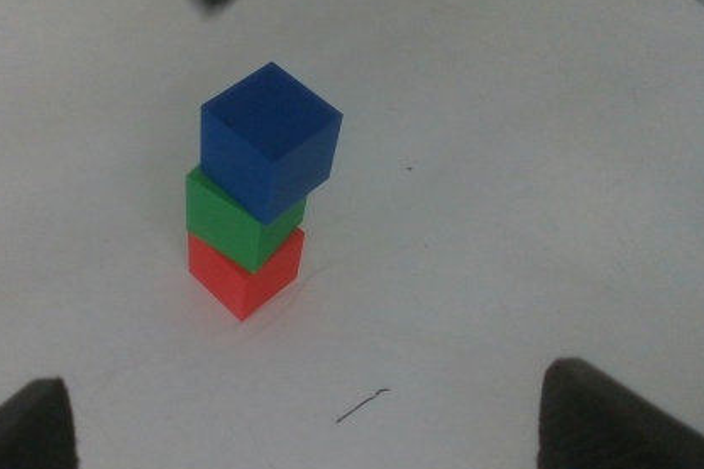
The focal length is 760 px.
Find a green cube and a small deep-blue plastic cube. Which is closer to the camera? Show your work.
Green cube: at (246, 239), depth ≈ 42.1 cm
Small deep-blue plastic cube: at (268, 139), depth ≈ 37.3 cm
Depths: 37.3 < 42.1
Answer: small deep-blue plastic cube
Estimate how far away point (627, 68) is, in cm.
65.0
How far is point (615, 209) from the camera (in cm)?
55.9
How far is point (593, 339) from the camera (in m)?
0.49
